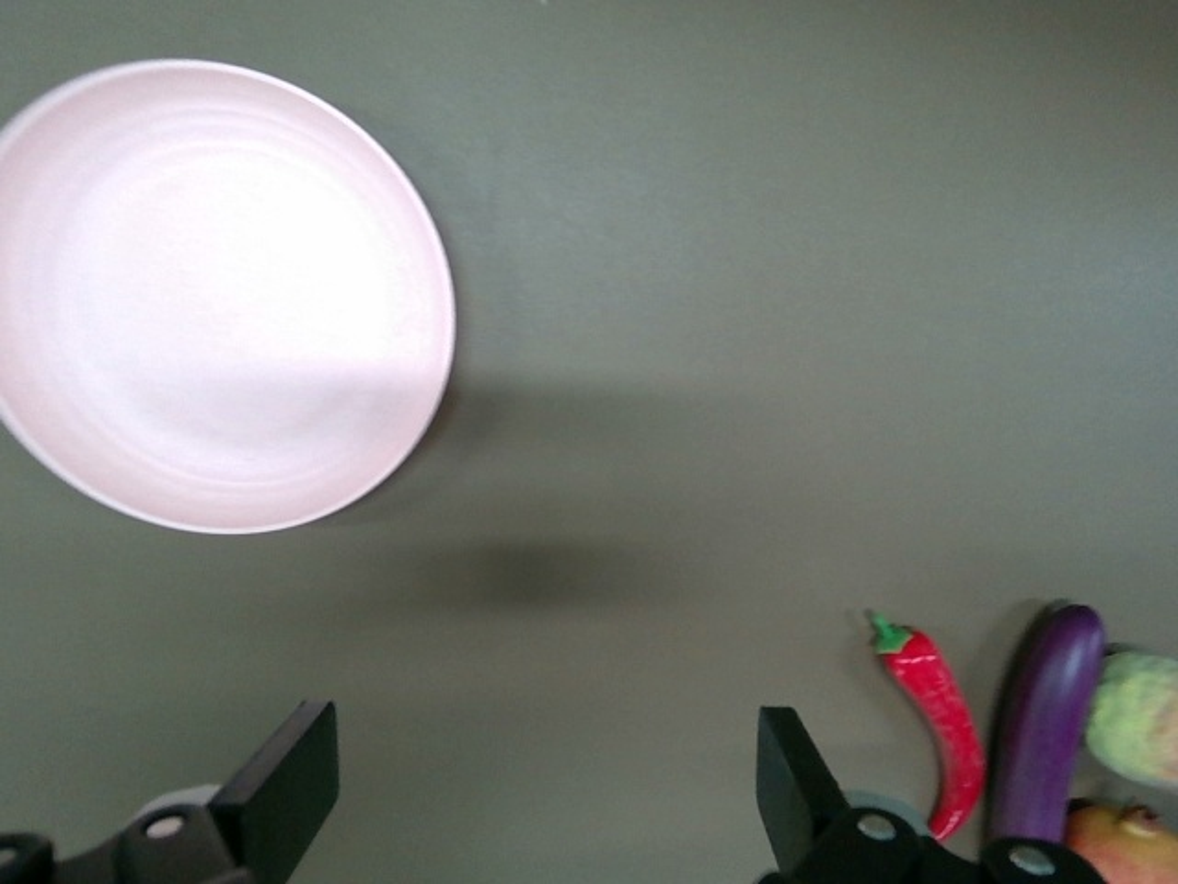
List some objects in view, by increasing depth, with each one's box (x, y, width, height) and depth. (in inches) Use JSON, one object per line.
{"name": "pink plate", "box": [0, 61, 455, 473], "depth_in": 12.4}
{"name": "red chili pepper", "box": [869, 613, 116, 227], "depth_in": 15.5}
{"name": "purple eggplant", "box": [987, 602, 119, 240], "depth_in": 15.9}

